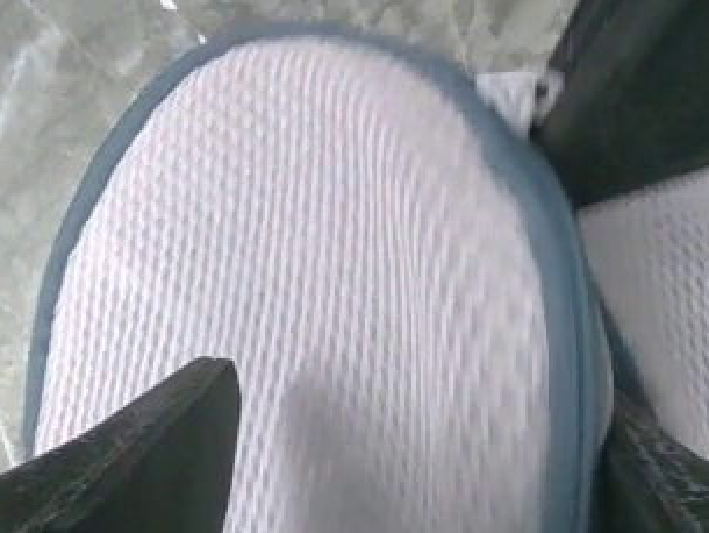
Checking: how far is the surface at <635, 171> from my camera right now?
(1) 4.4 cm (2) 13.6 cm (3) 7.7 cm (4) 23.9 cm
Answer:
(2)
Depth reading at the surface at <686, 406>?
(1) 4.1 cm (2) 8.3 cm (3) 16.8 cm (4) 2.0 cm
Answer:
(3)
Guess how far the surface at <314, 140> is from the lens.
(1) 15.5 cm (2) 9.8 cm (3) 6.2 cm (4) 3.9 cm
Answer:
(1)
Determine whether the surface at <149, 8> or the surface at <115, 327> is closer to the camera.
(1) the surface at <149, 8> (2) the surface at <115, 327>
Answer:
(2)
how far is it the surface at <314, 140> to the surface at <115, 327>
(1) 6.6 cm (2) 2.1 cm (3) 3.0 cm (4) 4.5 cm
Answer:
(4)
